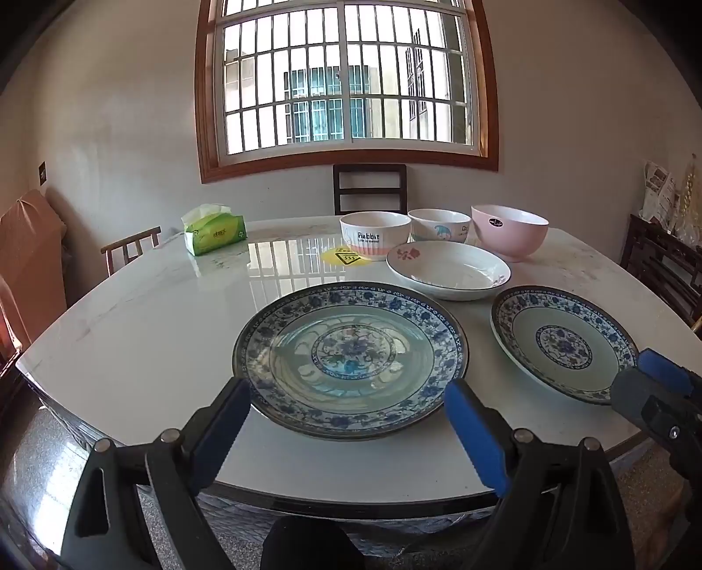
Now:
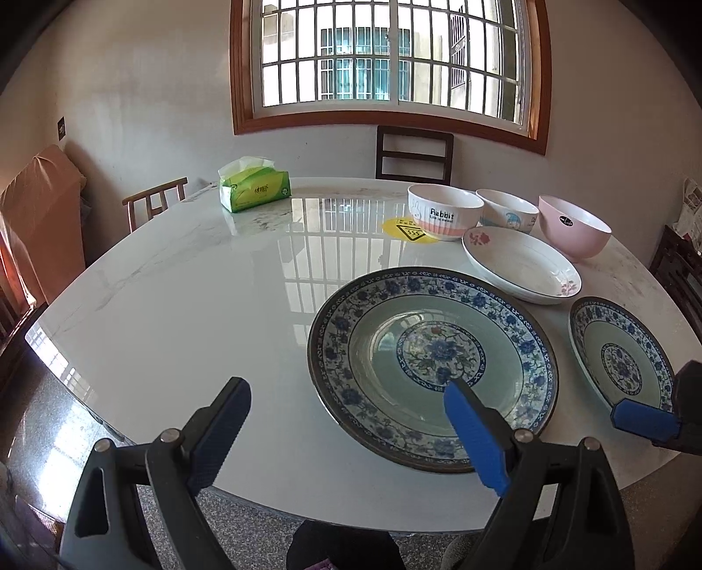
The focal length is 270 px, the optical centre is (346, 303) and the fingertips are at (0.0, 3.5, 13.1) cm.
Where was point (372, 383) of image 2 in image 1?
[285, 375]
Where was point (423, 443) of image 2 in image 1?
[321, 418]
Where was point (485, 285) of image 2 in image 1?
[402, 290]
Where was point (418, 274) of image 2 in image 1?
[338, 289]
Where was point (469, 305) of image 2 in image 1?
[386, 309]
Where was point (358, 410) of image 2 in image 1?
[268, 393]
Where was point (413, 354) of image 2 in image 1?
[326, 352]
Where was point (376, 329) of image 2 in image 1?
[296, 335]
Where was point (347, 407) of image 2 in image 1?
[260, 392]
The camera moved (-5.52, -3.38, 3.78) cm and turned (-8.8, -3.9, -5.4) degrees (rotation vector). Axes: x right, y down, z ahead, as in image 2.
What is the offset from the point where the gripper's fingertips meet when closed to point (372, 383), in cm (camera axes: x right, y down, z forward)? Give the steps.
Match in image 1: (285, 375)
Lens distortion: small
Corrected for the turn = (285, 375) rotated by (8.8, 3.9, 5.4) degrees = (301, 326)
Parallax in x = 301 - 372 = -71 px
Pixels from centre = 301 - 346 = -45 px
Depth = (focal length * move right - pixels from centre * move ahead) / parallax = (270 * (-5.52) - (-45) * 3.78) / (-71) = (-1490.4 - (-170.1)) / (-71) = -1320.3 / (-71) = 18.6 cm
Right of the camera: about 1.9 cm
Down from the camera: about 5.7 cm
Offset = (right, down, depth) - fingertips = (1.9, 5.7, 18.6) - (0.0, 3.5, 13.1) = (1.9, 2.2, 5.5) cm
Would closing now pinch that exact spot? no
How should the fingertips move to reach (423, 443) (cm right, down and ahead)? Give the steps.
Match in image 1: (321, 418)
Lens distortion: too large to triangulate
Depth: about 13.7 cm
Right of the camera: about 4.5 cm
Down from the camera: about 8.2 cm
Offset = (right, down, depth) - fingertips = (4.5, 8.2, 13.7) - (0.0, 3.5, 13.1) = (4.5, 4.7, 0.6) cm
Would closing now pinch that exact spot? no
